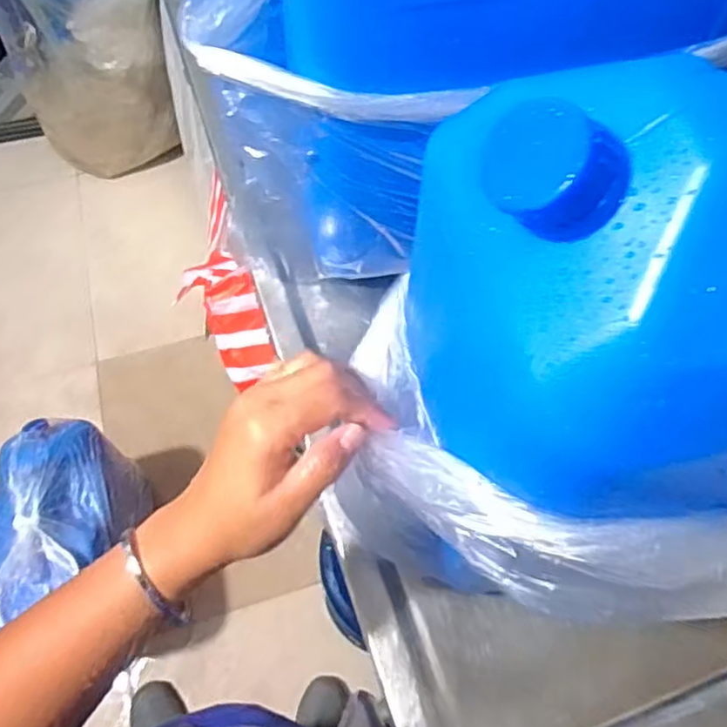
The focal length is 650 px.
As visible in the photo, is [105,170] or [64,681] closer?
[64,681]

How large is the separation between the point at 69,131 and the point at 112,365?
595mm

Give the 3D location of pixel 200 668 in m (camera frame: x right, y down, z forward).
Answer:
(-0.309, 0.557, 1.305)

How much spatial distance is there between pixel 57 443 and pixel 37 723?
77.0cm

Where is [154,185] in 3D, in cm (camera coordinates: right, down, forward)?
(-54.8, -46.7, 162.5)

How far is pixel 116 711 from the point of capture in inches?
49.07

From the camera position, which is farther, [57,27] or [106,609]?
[57,27]

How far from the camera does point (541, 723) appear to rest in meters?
0.502

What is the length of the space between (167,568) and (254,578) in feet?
3.759

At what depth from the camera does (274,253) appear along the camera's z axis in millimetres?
620

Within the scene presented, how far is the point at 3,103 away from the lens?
1884 mm

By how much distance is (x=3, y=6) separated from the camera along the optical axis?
1.306 m

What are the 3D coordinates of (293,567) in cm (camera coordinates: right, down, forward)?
(-15.3, 42.2, 146.5)

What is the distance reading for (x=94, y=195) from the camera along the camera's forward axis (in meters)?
1.611

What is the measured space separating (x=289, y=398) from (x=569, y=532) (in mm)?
144

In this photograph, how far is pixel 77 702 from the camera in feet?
1.126

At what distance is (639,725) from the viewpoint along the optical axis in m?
0.495

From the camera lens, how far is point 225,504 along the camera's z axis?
33.8 cm

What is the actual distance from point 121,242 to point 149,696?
3.235 feet

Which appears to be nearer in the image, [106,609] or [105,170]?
[106,609]

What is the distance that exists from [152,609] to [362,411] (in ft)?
0.479

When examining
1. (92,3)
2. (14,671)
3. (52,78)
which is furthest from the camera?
(52,78)

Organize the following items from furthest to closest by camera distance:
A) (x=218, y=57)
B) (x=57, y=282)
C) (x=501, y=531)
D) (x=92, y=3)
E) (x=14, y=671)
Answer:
(x=57, y=282), (x=92, y=3), (x=218, y=57), (x=14, y=671), (x=501, y=531)
